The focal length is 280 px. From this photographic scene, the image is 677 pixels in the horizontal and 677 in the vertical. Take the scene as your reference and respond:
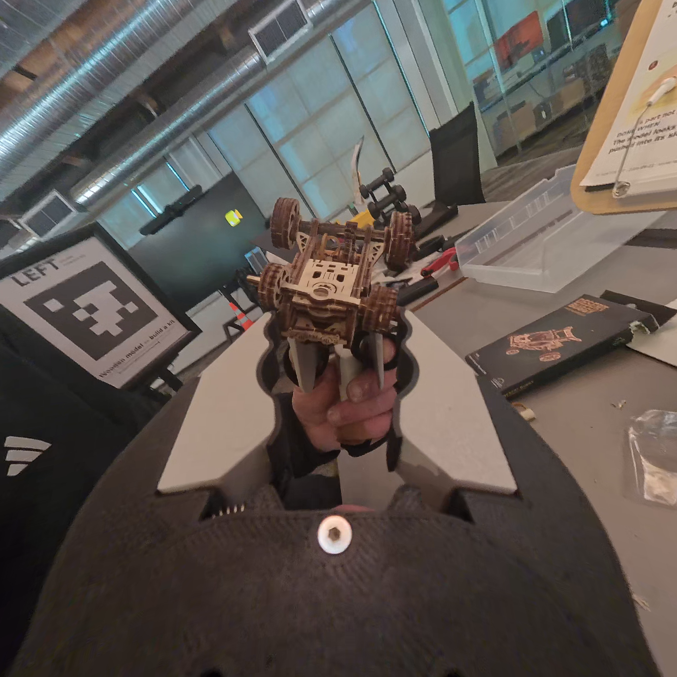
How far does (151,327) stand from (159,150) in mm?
4469

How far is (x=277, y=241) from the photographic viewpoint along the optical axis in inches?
7.22

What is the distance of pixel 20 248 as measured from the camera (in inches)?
161.87

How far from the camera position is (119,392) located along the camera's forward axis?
32.6 centimetres

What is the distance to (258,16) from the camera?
10.985 ft

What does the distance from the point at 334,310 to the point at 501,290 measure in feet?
1.752

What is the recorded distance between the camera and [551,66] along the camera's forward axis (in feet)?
12.781

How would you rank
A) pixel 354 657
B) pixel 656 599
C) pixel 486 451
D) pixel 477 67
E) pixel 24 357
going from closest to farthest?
1. pixel 354 657
2. pixel 486 451
3. pixel 656 599
4. pixel 24 357
5. pixel 477 67

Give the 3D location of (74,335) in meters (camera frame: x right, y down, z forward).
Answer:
(-0.516, -0.005, 0.555)

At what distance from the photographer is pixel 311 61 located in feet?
13.517

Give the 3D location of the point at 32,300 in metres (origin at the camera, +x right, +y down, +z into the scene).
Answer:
(-0.560, -0.069, 0.520)

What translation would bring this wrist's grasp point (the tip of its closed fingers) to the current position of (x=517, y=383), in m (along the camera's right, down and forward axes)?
(0.216, 0.070, 0.191)

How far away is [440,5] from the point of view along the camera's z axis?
12.409 ft

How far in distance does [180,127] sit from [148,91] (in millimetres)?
441

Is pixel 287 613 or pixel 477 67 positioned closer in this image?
pixel 287 613

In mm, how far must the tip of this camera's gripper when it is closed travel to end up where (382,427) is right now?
127

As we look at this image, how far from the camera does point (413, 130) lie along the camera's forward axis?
15.155 ft

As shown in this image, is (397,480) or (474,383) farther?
(397,480)

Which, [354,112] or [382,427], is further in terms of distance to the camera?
[354,112]

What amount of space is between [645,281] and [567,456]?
29.5 centimetres

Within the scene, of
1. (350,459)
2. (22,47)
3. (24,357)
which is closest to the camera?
(24,357)

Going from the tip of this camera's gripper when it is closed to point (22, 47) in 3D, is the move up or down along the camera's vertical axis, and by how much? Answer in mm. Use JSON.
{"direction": "up", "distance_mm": 1880}

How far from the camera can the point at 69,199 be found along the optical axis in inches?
148.56

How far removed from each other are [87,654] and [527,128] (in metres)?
5.919

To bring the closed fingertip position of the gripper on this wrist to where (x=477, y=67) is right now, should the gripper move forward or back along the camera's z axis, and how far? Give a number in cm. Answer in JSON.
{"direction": "forward", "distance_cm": 391.9}

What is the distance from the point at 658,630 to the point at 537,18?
6100mm

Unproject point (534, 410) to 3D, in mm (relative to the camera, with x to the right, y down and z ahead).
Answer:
(227, 83, 329)
